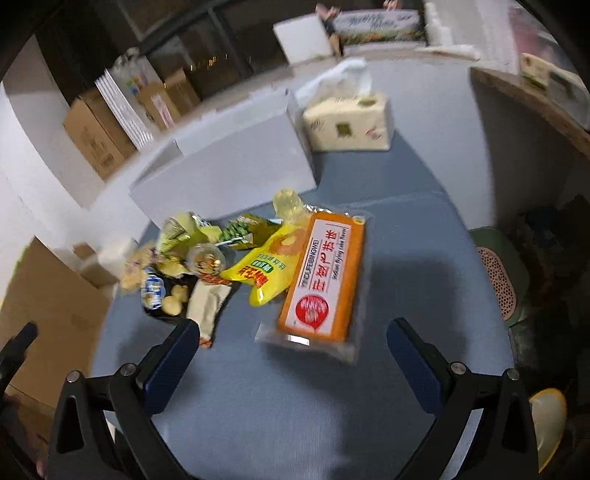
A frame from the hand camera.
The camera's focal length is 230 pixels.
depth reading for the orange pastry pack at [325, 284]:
0.180 m
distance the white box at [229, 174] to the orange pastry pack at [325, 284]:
0.196 m
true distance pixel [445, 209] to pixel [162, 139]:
0.645 m
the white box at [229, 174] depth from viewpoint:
0.278 m
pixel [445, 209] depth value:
0.207 m
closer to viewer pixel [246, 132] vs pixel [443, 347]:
pixel [443, 347]
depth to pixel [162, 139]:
0.484 m
